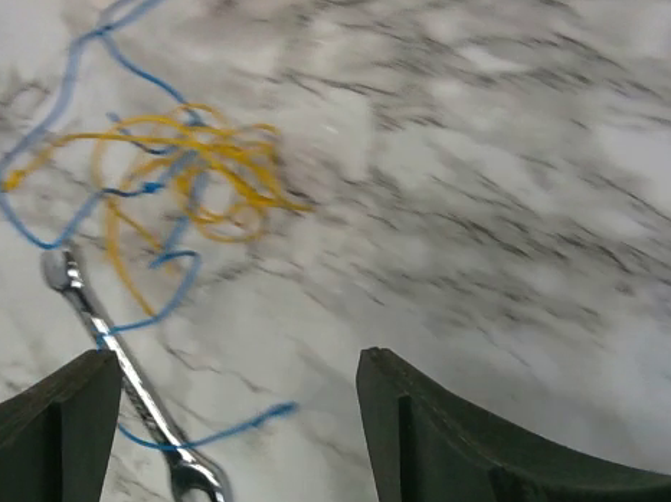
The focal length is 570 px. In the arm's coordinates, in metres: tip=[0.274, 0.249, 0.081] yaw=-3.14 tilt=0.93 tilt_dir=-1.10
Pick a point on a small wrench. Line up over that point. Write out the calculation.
Small wrench: pixel (192, 471)
Spot straight below the gripper: (339, 329)
Gap right in the picture ≈ -0.068 m
Gap up in the picture ≈ -0.067 m
Picture right, in the arm's axes = (cos(yaw), sin(yaw)) = (cos(-3.14), sin(-3.14)) = (-1.000, -0.002)
Picture up, in the arm's axes = (-sin(yaw), cos(yaw)) = (0.002, -1.000)
Move = gap right * picture right + gap up * picture up = -0.068 * (-1.000, -0.002) + (-0.067) * (0.002, -1.000) = (0.068, 0.067) m
New position = tip + move = (0.274, 0.249) + (0.068, 0.067) = (0.342, 0.316) m
Distance to move = sqrt(0.068^2 + 0.067^2) = 0.095 m
Already lined up (within 0.02 m)? 0.095 >= 0.02, so no
